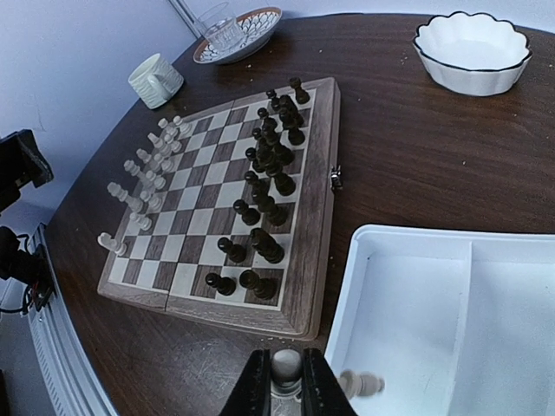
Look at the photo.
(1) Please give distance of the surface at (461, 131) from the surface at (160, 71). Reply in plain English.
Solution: Best guess: 21.3 in.
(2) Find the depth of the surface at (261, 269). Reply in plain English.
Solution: Approximately 9.3 in.
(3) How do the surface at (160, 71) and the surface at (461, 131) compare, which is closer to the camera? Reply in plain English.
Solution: The surface at (461, 131), I think.
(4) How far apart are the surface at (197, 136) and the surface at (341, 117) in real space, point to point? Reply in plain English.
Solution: Around 7.6 in, point to point.
